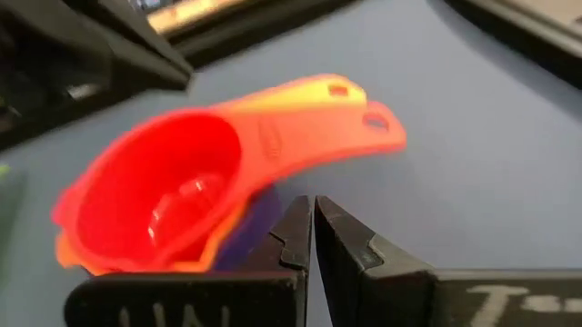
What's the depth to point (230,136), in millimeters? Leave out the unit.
132
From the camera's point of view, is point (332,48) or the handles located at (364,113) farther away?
point (332,48)
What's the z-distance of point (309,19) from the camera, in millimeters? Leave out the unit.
277
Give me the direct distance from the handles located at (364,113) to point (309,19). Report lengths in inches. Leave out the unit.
7.3
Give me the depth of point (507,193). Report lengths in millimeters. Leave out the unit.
141
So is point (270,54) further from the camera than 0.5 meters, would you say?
No.
